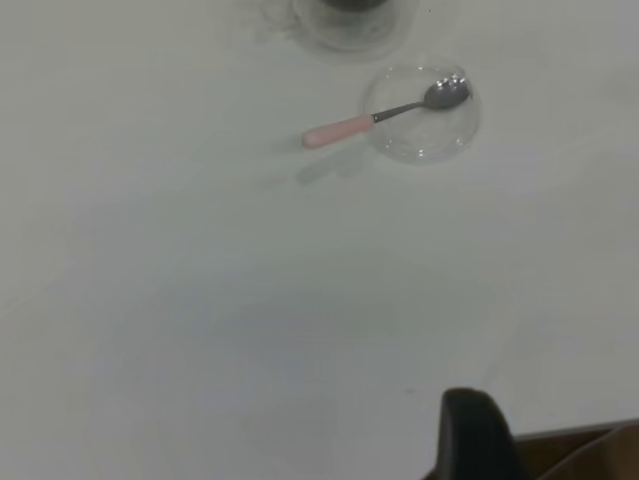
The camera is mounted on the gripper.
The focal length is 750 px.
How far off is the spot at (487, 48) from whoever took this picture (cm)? 59.5
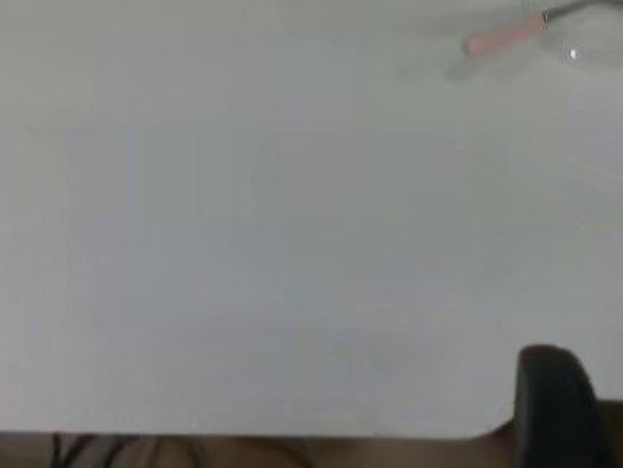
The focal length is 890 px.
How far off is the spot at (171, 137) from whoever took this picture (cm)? 54.9
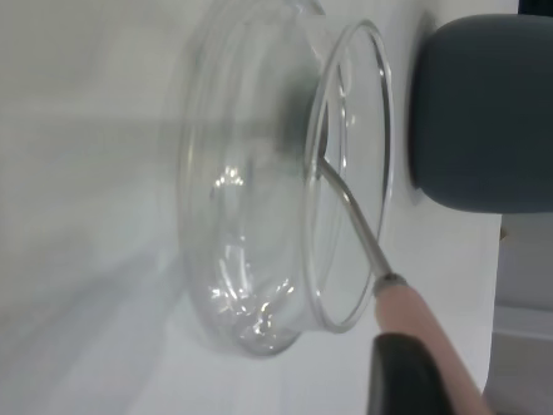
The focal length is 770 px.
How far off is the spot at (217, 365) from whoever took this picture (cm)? 18.1
